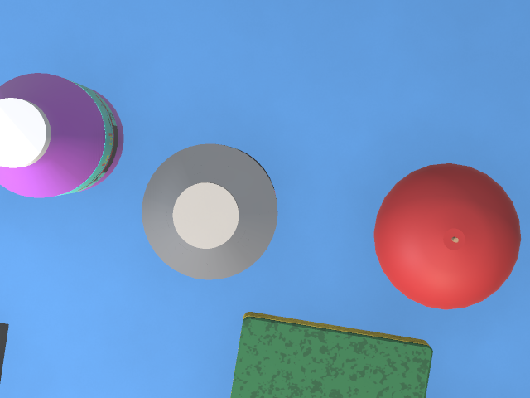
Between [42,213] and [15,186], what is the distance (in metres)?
0.149

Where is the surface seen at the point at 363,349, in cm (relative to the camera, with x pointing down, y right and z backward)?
(8.1, 5.3, -96.8)

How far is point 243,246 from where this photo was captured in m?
0.853

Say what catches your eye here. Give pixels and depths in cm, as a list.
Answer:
- bottle (55, 136): 80.5 cm

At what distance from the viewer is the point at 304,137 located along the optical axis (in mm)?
1001

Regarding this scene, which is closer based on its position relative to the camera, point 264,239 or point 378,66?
point 264,239

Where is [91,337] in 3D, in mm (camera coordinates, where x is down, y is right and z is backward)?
(77, -97, -1004)

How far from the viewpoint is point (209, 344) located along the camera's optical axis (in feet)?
3.294

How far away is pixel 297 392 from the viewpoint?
3.179 feet

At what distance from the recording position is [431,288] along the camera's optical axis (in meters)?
0.941

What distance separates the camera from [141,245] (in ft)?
3.290

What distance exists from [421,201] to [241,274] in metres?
0.123

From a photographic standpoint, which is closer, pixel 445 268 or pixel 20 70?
pixel 445 268

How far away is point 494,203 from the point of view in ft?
3.085

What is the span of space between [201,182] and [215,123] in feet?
0.621

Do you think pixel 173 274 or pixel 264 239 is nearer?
pixel 264 239

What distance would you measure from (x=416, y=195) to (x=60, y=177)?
20.0 centimetres

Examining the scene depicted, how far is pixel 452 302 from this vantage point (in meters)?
0.948
